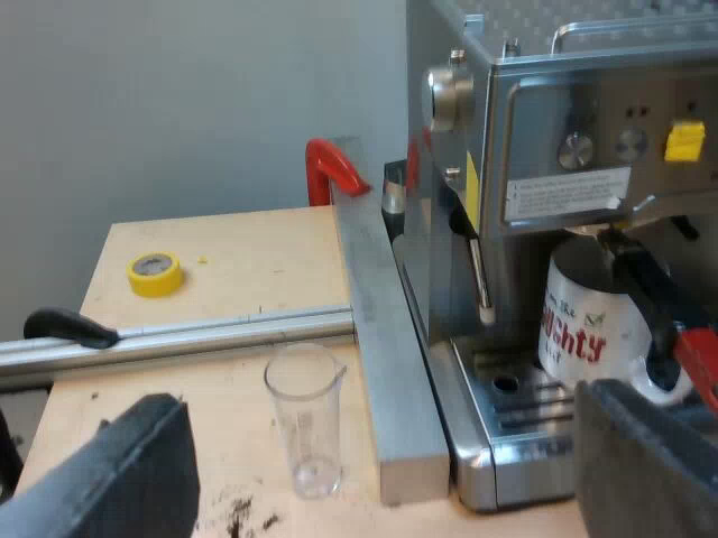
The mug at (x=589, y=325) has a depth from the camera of 48.1 centimeters.
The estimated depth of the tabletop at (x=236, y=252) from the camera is 78.9 centimeters.
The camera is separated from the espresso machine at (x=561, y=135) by 35.8 centimeters.
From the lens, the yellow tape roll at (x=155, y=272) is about 72.7 centimeters away.
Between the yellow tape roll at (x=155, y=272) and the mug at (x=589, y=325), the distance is 45.7 centimeters.
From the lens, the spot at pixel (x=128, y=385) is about 62.6 centimeters away.
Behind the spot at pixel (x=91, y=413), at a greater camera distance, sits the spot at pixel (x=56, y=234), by 37.5 centimeters.
